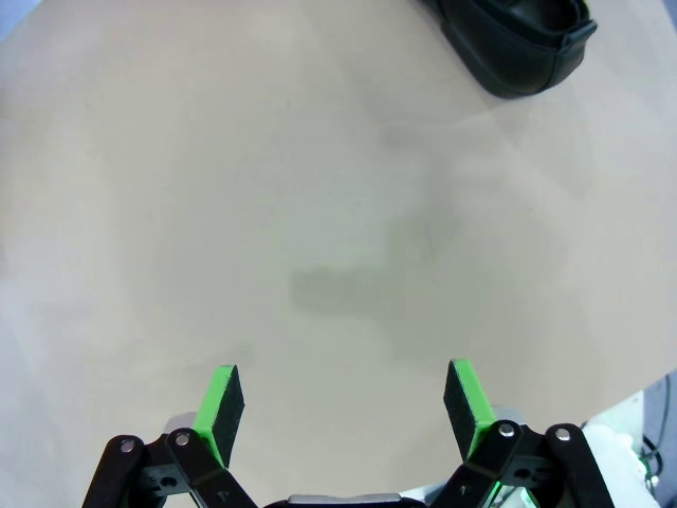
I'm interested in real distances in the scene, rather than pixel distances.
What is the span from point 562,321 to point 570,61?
194 millimetres

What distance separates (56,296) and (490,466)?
0.377 metres

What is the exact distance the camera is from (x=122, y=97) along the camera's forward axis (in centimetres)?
25.9

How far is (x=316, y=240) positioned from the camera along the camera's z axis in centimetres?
26.9

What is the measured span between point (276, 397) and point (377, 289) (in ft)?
0.396

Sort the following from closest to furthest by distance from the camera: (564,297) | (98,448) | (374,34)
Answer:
(374,34), (564,297), (98,448)

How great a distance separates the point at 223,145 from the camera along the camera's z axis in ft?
0.858

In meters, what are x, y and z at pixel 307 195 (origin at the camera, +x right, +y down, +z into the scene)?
(-0.022, -0.047, 0.264)

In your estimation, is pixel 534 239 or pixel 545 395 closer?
pixel 534 239

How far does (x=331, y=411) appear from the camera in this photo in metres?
0.292

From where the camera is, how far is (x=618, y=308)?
0.850 feet

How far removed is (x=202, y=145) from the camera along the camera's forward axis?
0.262 m

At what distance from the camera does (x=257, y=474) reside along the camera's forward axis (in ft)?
1.021

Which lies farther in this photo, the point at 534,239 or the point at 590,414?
the point at 590,414

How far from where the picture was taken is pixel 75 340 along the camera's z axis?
30.2cm

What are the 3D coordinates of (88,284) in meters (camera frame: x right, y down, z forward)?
(-0.223, 0.020, 0.290)

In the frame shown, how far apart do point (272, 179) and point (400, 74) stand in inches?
4.63
